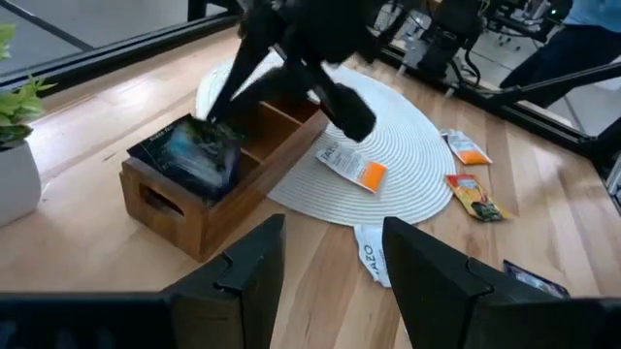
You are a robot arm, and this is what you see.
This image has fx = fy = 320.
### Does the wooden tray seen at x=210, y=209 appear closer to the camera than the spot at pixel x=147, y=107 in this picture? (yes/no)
yes

